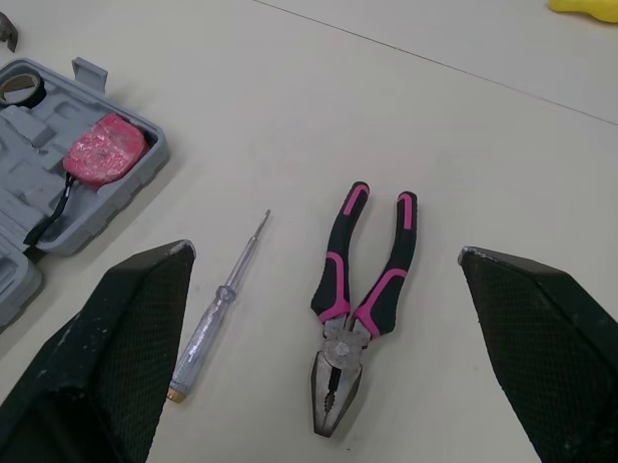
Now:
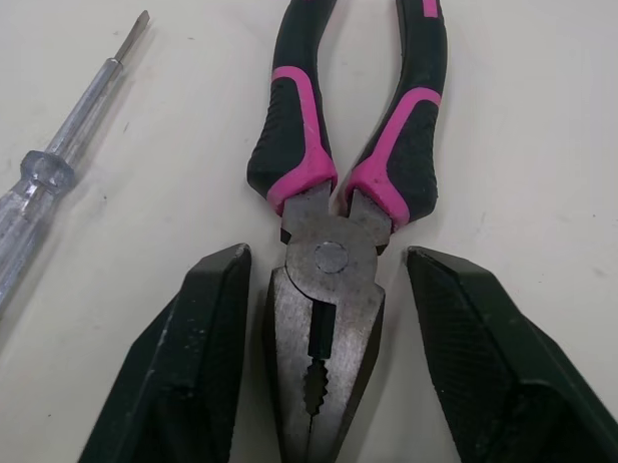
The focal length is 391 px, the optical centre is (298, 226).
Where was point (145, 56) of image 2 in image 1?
[267, 233]
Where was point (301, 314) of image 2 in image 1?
[327, 372]
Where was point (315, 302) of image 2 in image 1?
[333, 367]
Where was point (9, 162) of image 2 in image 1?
[206, 284]
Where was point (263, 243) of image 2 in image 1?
[315, 336]
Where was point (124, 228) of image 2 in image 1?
[255, 322]
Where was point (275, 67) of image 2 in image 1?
[328, 250]
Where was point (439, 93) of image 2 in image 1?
[405, 270]
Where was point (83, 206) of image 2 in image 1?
[238, 310]
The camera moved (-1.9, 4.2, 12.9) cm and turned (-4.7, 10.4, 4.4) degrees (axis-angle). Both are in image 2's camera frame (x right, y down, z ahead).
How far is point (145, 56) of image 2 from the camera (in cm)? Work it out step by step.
Match in image 1: (267, 233)
Lens distortion: small
Corrected for the turn = (267, 233) rotated by (4.7, -10.4, -4.4) degrees = (193, 206)
Shift in y = 206 − 56 = 150 px
Pixels from centre = 206 − 226 = -20 px
Depth = (focal length × move down − pixels from centre × move ahead) / shift = (391 × 4.2 − (-20) × 12.9) / 150 = (1642.2 − (-258)) / 150 = 1900.2 / 150 = 12.7 cm
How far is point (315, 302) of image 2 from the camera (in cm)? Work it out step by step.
Match in image 1: (333, 367)
Lens distortion: small
Corrected for the turn = (333, 367) rotated by (4.7, -10.4, -4.4) degrees = (271, 331)
Shift in x = 271 − 315 = -44 px
Pixels from centre = 271 − 298 = -27 px
Depth = (focal length × move right − pixels from centre × move ahead) / shift = (391 × (-1.9) − (-27) × 12.9) / (-44) = (-742.9 − (-348.3)) / (-44) = -394.6 / (-44) = 9.0 cm
